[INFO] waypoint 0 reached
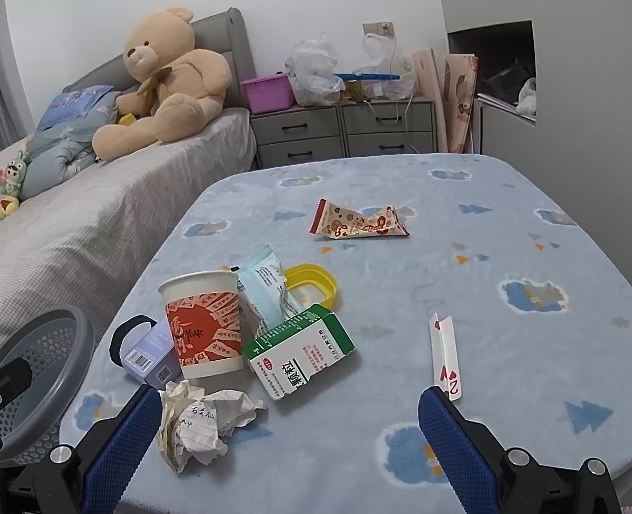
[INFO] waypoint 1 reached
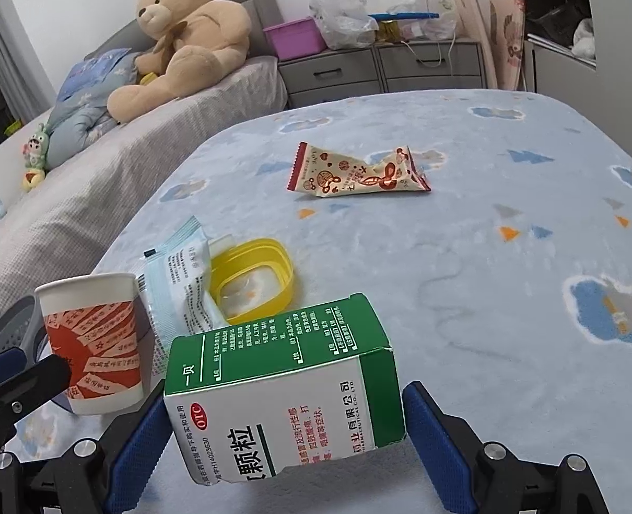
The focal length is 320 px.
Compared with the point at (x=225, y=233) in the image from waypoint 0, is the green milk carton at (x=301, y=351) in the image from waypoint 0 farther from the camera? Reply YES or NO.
NO
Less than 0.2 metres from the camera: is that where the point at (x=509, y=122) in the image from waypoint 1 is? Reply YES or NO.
NO
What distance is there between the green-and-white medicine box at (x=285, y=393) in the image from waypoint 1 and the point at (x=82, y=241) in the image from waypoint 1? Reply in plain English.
The direct distance between the green-and-white medicine box at (x=285, y=393) in the image from waypoint 1 and the point at (x=82, y=241) in the image from waypoint 1 works out to 0.632 metres.
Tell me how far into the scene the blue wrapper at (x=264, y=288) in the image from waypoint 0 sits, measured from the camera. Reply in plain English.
The estimated depth of the blue wrapper at (x=264, y=288) in the image from waypoint 0 from the camera is 0.289 metres.
